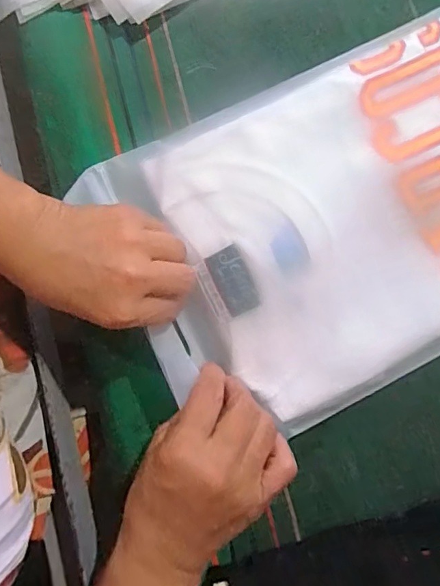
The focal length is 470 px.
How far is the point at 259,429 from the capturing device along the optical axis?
13.39 inches

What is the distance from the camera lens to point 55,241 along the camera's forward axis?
0.941 feet

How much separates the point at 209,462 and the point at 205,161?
202 mm

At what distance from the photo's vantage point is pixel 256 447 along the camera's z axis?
1.097 feet

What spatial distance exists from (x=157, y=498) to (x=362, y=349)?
171 millimetres

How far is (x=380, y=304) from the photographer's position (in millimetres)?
370

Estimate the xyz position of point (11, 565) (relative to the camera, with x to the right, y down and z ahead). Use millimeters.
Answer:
(-115, 139, 297)

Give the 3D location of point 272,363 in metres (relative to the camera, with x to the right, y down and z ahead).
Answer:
(0.037, 0.042, 0.368)

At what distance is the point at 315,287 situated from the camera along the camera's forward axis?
36.1cm

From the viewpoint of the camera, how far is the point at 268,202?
14.06 inches

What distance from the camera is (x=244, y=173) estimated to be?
13.91 inches

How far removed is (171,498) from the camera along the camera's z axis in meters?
0.318

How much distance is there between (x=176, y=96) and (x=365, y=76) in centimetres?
15.6

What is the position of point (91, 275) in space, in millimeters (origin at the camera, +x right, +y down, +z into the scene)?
(-78, -15, 286)

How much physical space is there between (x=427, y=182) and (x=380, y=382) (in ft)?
0.515

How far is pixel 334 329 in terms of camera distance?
1.205 feet
